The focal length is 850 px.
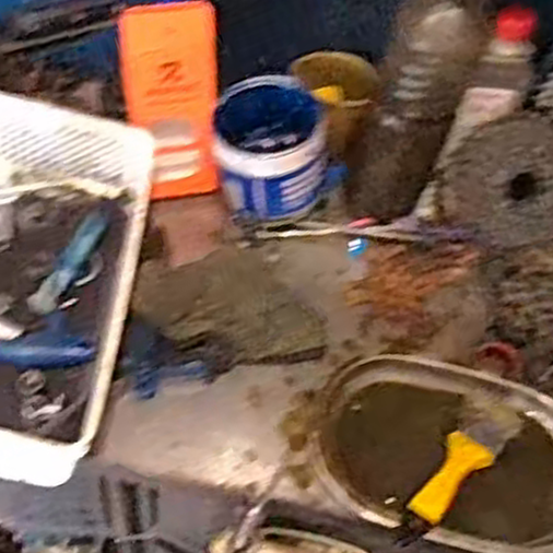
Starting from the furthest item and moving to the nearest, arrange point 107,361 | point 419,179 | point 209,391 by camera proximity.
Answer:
point 419,179
point 209,391
point 107,361

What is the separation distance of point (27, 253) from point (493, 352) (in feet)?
1.39

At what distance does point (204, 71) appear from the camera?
0.76 m

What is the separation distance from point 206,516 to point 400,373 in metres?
0.24

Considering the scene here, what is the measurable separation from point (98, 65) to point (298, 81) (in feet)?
0.76

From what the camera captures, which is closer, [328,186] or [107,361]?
[107,361]

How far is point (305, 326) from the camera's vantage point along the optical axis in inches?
29.50

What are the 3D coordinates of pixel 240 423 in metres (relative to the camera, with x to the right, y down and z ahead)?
(-0.031, 0.124, 0.711)

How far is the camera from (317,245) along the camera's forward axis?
824mm

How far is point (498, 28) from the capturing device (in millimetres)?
755

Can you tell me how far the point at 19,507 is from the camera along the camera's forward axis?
873 mm

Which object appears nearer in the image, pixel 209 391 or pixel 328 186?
pixel 209 391

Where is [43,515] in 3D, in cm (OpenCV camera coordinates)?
(-24.6, 25.1, 86.2)

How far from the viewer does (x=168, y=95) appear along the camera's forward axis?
0.77m

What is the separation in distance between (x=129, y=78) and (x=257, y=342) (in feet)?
0.86

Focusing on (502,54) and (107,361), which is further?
(502,54)

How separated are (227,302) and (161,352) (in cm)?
7.3

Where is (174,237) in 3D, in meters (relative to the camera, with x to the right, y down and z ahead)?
(-0.100, -0.037, 0.812)

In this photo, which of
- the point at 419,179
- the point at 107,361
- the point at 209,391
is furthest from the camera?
the point at 419,179

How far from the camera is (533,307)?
79.7 centimetres

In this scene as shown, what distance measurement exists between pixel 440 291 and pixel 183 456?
0.927ft

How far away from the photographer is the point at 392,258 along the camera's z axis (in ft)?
2.70

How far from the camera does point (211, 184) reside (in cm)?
81.5
